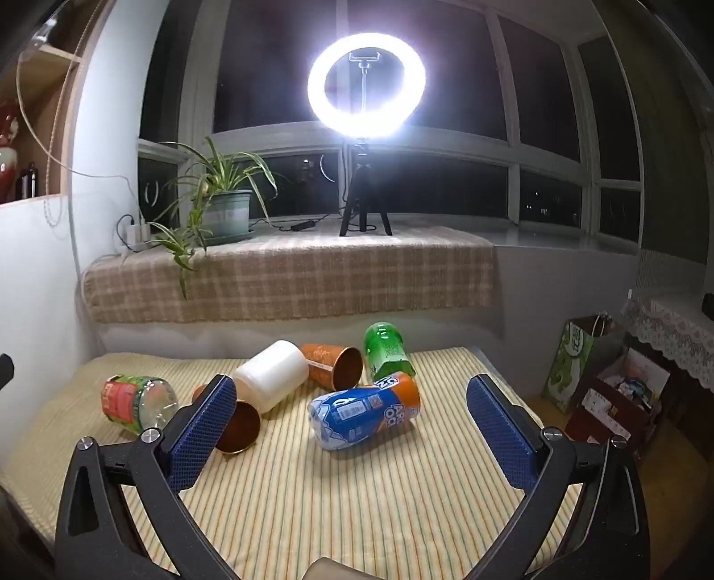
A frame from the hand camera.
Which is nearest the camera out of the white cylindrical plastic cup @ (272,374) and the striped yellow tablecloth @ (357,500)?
The striped yellow tablecloth

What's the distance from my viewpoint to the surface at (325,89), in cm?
48.2 cm

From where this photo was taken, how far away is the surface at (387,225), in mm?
556 mm

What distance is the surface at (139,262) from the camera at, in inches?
17.3 in

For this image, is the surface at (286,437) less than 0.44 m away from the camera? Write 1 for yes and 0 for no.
1

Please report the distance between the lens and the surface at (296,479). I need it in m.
0.242 m

